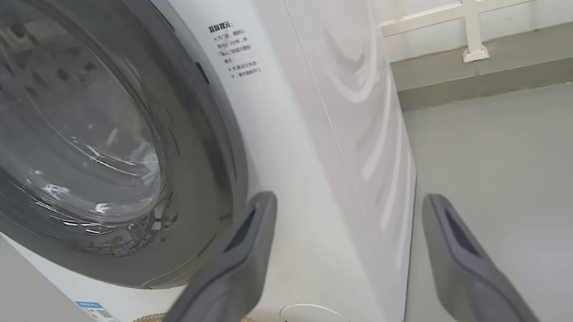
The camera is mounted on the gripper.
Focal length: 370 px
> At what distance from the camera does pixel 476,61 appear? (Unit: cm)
~95.5 centimeters
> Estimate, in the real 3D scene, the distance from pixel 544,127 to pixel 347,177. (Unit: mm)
~594 millimeters
